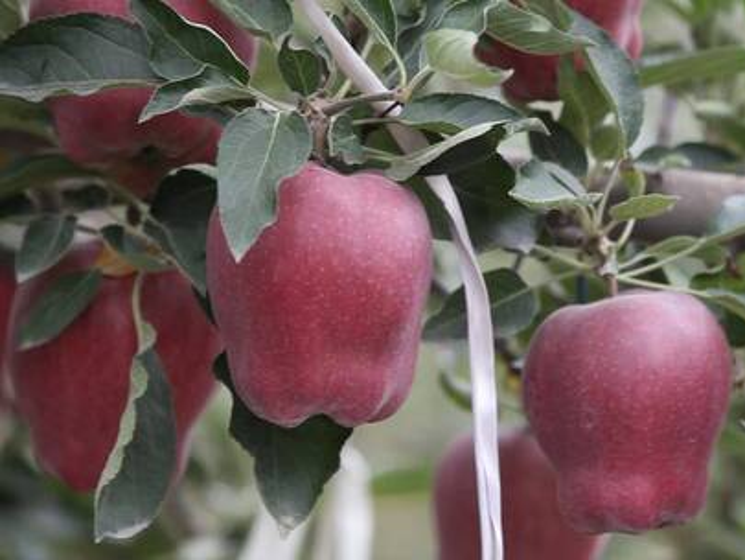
- Guess how far the surface at <506, 225> is from the lens. Round it. Spell it out.
- ninety-one centimetres
- Is the distance from the camera to the surface at <59, 168> greater than the distance to the surface at <151, 26>? Reply YES or NO.
- YES
- How far is the large red apple near <326, 299> from me, looking through this camera? Round it. Spell it out.
- eighty-two centimetres
- In this picture, how far from the camera is the green leaf near <138, 454>? Round it. Spell it out.
- ninety-one centimetres
- Calculate the distance from the large red apple near <326, 299> to the green leaf near <138, 454>. Round it. Spell it out.
- thirteen centimetres
- Not the pixel distance, the real one: how far is the surface at <59, 168> from the surface at <506, 225>? Round it. Spell it out.
- nineteen centimetres
